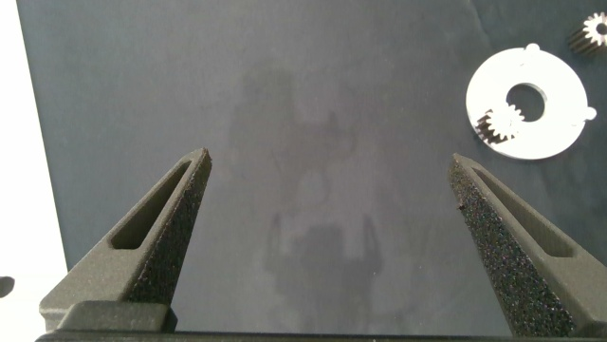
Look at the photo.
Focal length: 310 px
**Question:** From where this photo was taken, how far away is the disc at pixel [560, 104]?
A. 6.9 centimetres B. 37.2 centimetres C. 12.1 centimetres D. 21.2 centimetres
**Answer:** B

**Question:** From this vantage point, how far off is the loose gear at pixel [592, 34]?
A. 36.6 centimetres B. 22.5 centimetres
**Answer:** A

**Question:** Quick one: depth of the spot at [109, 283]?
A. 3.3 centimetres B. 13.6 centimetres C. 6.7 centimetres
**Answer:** C

